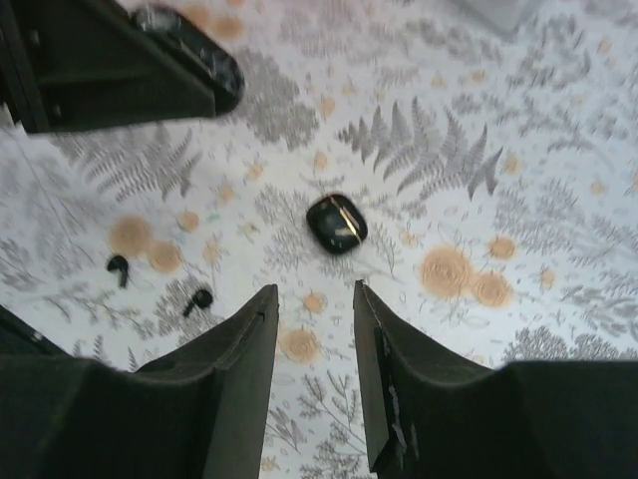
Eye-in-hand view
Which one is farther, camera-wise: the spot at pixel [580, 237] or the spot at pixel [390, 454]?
the spot at pixel [580, 237]
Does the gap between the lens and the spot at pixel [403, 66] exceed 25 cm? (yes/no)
yes
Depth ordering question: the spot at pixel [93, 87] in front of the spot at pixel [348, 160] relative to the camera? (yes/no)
yes
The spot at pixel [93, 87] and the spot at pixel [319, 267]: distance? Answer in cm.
22.0 cm
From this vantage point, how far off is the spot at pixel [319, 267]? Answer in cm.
34.9 cm
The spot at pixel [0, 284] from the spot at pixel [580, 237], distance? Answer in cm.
53.0 cm
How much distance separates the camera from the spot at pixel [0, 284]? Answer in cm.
35.8 cm
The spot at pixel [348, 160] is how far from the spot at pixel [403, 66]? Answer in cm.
11.6 cm
